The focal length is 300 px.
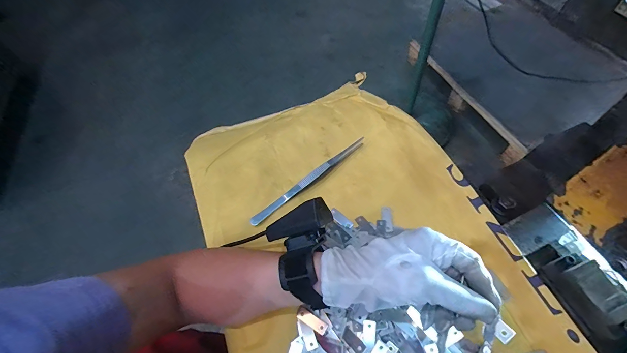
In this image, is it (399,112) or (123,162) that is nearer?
(399,112)

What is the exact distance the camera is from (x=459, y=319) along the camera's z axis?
0.245m

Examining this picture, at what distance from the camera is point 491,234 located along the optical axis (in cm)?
35.0

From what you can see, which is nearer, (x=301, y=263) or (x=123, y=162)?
(x=301, y=263)

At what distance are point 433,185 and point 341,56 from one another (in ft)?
5.368

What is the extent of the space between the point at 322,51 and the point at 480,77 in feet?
2.935

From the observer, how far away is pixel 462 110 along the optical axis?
4.023 ft

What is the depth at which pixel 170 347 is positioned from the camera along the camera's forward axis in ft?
1.379

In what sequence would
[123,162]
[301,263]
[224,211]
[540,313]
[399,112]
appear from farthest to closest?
[123,162] > [399,112] > [224,211] > [540,313] > [301,263]

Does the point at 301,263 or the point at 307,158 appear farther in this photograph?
the point at 307,158

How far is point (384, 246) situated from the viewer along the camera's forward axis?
25.8 cm

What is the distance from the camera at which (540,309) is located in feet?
1.030

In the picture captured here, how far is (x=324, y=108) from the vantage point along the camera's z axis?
0.459 meters

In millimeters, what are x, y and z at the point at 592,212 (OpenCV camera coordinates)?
(186, 24, 197)

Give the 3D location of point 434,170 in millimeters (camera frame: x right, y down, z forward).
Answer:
(163, -9, 399)

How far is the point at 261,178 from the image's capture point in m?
0.409

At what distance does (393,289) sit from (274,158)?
24.8 cm

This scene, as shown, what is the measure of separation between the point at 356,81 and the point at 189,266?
0.390 metres

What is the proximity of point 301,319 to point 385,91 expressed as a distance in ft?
4.030

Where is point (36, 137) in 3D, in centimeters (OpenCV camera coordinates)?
(-109.1, -15.5, 117.2)

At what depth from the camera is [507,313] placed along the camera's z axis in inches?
12.71

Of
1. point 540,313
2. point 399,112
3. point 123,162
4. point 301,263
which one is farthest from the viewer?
point 123,162

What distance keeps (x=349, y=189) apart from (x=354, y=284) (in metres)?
0.172
